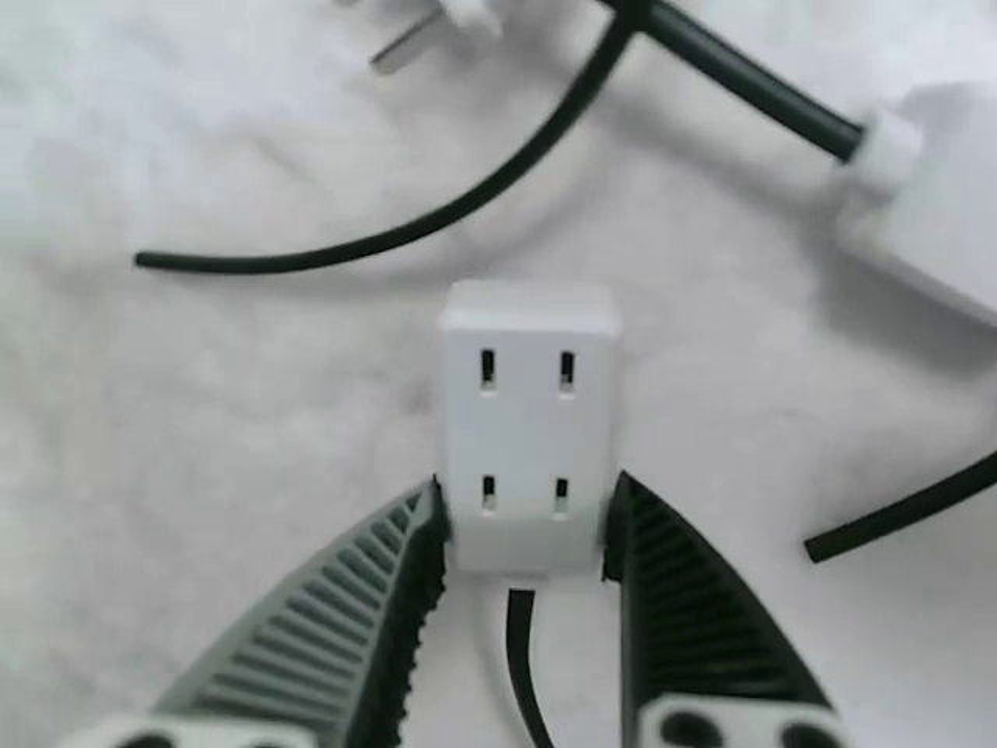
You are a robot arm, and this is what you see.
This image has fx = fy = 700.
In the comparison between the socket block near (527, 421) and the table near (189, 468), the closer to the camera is the socket block.
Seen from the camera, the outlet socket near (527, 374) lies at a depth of 10 centimetres.
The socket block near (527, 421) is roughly 3 centimetres across.
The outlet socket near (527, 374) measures 3 centimetres across.
